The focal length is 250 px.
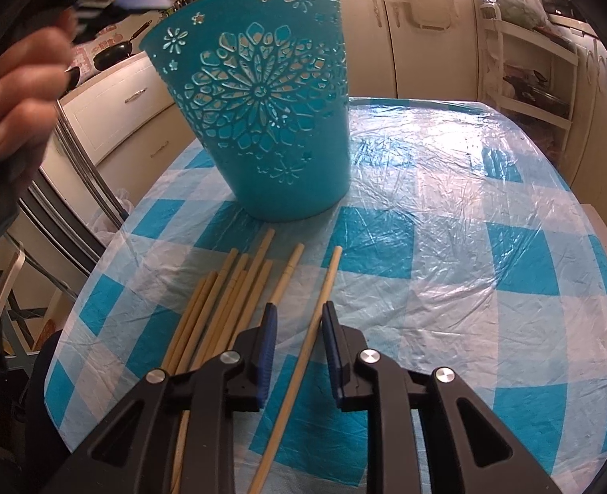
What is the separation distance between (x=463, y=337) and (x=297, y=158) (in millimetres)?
137

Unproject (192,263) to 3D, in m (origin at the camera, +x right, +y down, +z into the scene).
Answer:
(-0.087, 0.013, 0.179)

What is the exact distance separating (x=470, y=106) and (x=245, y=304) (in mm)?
369

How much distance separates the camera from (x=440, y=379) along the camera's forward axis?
0.205 ft

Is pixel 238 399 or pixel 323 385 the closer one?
pixel 238 399

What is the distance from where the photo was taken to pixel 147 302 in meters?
0.16

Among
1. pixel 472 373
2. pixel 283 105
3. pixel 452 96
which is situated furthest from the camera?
pixel 452 96

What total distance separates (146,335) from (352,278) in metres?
0.15

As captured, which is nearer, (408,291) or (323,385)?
(323,385)

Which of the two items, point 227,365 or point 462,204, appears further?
point 462,204

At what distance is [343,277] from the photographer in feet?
0.47

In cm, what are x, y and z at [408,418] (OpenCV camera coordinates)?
(2.8, 4.6, 5.0)

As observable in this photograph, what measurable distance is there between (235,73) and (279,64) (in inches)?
0.85

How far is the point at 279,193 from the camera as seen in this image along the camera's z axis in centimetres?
16.0

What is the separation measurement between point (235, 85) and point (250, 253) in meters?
0.11

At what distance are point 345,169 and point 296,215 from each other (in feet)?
0.16

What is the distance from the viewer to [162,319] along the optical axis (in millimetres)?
150

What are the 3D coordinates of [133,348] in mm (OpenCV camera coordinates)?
(-125, 74, 137)

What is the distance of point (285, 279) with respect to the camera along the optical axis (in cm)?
14.9

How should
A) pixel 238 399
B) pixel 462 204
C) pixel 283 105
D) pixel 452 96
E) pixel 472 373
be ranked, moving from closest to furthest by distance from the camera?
pixel 238 399, pixel 472 373, pixel 283 105, pixel 462 204, pixel 452 96

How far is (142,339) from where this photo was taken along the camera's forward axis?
14.1 cm

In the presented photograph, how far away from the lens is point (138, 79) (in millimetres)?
765

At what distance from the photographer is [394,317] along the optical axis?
11.9cm
